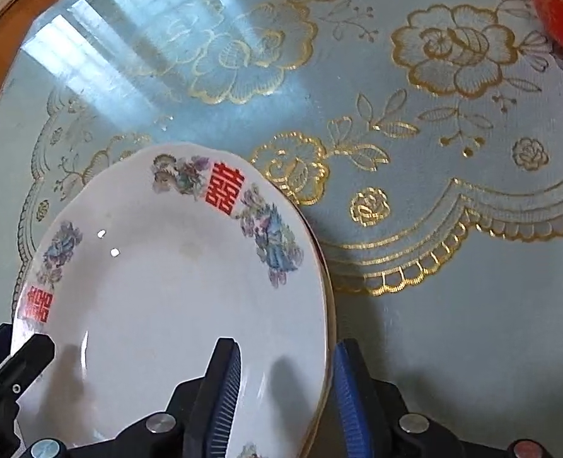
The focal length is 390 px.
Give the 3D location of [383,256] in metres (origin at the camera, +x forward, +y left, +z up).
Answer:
(0.185, -0.049, -0.013)

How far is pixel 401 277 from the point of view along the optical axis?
0.583 ft

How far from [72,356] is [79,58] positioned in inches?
15.57

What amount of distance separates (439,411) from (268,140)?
18.0cm

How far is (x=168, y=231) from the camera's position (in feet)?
0.651

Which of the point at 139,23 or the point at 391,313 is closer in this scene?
the point at 391,313

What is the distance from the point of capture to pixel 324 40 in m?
0.258

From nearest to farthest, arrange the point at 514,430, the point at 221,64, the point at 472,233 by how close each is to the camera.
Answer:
the point at 514,430 < the point at 472,233 < the point at 221,64

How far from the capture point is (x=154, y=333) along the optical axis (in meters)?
0.187

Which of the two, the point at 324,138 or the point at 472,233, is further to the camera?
the point at 324,138

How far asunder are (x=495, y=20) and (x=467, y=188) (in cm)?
13.9

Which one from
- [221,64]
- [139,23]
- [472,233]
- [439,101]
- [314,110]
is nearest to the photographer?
[472,233]

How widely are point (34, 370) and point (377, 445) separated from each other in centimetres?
19.1

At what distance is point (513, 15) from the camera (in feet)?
0.680

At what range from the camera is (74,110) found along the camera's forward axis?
14.32 inches

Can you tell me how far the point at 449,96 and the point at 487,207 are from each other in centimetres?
7.4

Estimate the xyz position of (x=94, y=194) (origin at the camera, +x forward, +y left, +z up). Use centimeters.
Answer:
(21.1, 11.1, 2.1)

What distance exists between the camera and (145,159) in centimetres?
19.8

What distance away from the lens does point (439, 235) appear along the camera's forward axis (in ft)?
0.583

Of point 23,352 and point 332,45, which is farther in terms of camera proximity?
point 332,45

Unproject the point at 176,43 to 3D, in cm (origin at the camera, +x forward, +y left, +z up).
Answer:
(33.0, 9.9, 17.6)

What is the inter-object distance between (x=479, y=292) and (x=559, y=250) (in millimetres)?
47

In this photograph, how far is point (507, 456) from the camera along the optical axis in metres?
0.061
